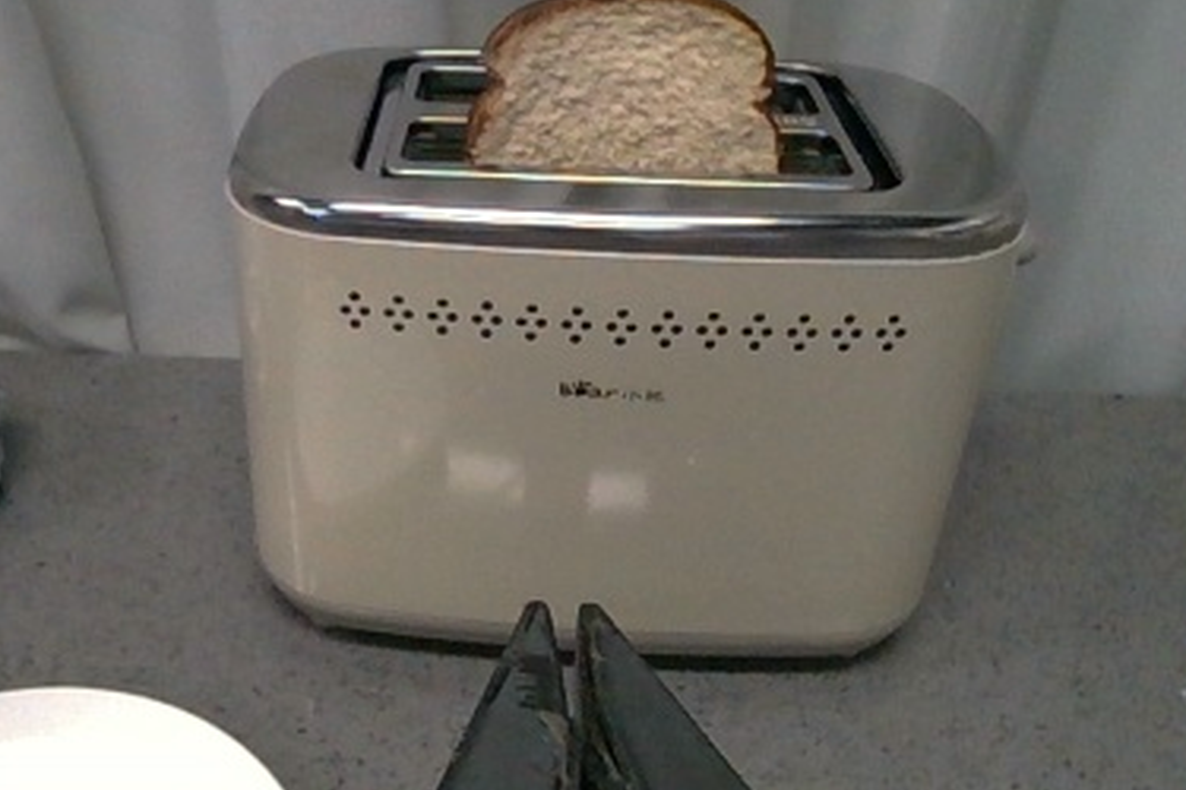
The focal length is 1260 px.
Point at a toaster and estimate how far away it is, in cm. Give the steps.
Position in the image: (627, 358)
Opposite edges: (241, 340), (987, 369)
Size in pixels = √((987 − 241)² + (369 − 340)²) = 747 px
Physical size ≈ 23.9 cm
Distance from the camera = focal length × physical size / size in pixels = 1260 × 23.9 / 747 = 40.3 cm
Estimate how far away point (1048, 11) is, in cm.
59.9
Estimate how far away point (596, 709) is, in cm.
8.5
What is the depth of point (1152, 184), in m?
0.59
